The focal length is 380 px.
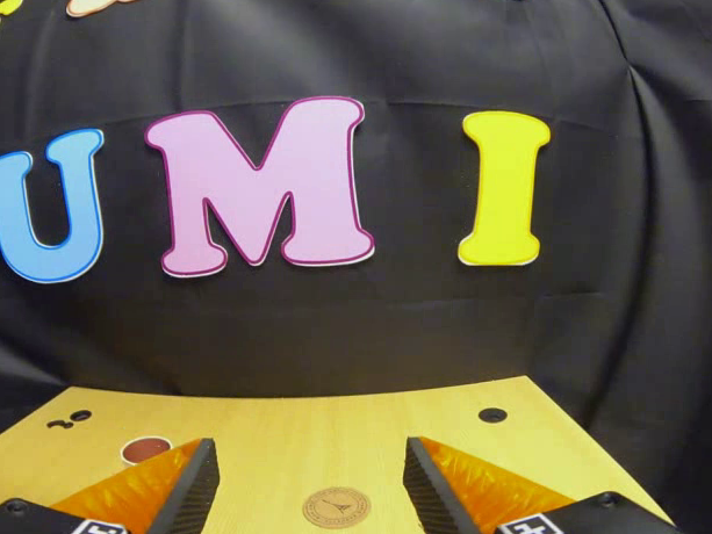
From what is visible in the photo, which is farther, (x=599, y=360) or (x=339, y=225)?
(x=599, y=360)

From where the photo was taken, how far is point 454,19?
0.526 meters

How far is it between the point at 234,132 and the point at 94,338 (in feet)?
1.796

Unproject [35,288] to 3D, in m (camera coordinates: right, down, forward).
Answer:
(-0.663, 0.043, 0.568)

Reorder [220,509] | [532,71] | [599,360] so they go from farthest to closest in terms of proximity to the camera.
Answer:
[599,360] > [532,71] > [220,509]

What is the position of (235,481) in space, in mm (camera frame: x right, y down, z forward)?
(-162, 352, 436)

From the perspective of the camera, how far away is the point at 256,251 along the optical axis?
601mm

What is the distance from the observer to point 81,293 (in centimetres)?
58.8

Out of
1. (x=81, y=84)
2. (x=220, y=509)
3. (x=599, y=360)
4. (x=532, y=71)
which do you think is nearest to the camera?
(x=220, y=509)

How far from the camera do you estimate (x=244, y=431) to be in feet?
1.894

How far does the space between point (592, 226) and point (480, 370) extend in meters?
0.404

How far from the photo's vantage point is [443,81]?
55.9 centimetres

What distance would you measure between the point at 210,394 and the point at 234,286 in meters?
0.287

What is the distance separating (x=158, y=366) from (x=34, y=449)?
0.341m

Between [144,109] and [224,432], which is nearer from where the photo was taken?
[144,109]

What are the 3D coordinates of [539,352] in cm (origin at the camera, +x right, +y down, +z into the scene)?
(39.6, 19.6, 70.8)

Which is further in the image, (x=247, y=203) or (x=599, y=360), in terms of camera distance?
(x=599, y=360)

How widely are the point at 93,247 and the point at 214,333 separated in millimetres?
295

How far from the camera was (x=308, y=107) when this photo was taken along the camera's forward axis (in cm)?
54.7

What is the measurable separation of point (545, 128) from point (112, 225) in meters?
0.817

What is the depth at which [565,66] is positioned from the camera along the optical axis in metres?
0.563

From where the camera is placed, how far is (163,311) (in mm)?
621

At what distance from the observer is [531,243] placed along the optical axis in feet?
2.104
